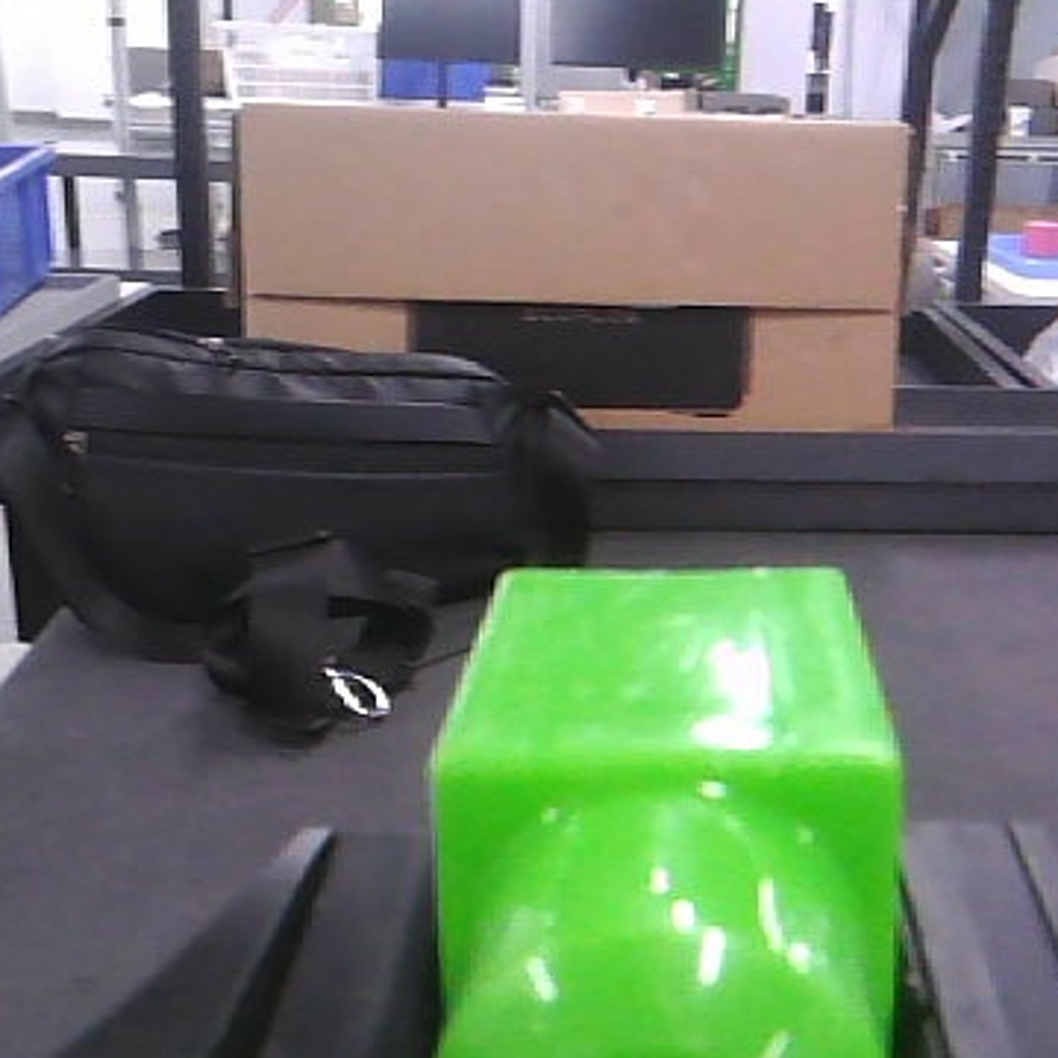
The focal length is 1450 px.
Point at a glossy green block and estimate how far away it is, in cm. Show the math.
Position in the image: (668, 765)
Edge pixels: (437, 922), (893, 926)
Span in pixels = √((893 - 437)² + (926 - 922)²) = 456 px
Real span ≈ 2.8 cm
Depth = focal length × real span / span in pixels = 1450 × 2.8 / 456 = 8.9 cm
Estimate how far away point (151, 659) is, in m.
0.814
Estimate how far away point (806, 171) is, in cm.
97.2
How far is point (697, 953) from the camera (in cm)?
8.1
